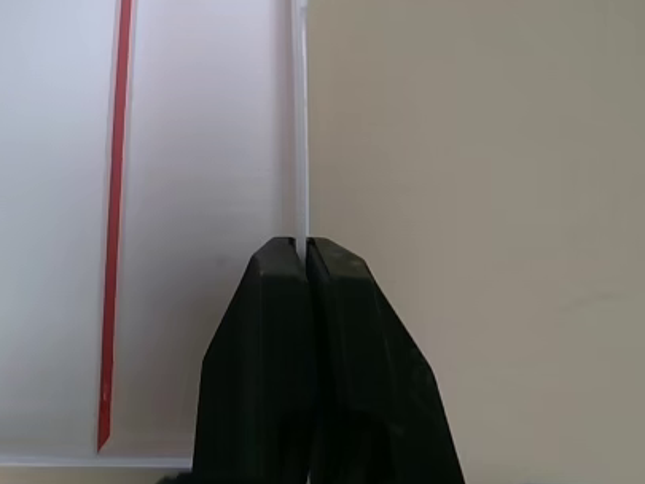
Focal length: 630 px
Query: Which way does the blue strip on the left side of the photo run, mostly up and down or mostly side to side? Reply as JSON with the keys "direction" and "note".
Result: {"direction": "mostly up and down", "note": "The strip on the left is red, not blue."}
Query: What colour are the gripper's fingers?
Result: The gripper's fingers are black.
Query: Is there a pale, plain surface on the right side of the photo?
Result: Yes, a plain beige surface fills the right side.
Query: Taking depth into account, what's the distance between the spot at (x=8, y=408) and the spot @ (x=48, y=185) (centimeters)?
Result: 4.4cm
